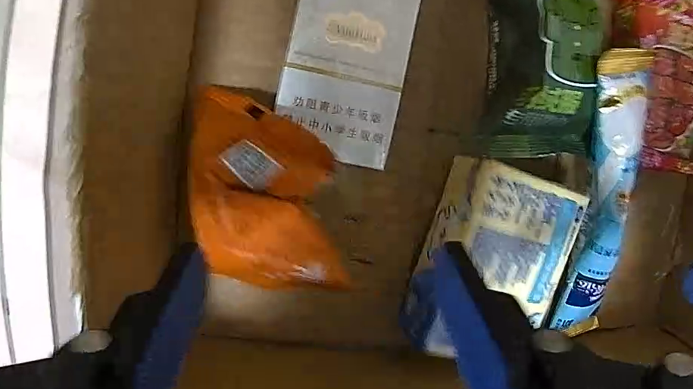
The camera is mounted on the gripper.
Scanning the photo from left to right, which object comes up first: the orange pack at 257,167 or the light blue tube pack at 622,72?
the orange pack
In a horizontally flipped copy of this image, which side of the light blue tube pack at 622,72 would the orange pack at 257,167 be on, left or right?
right
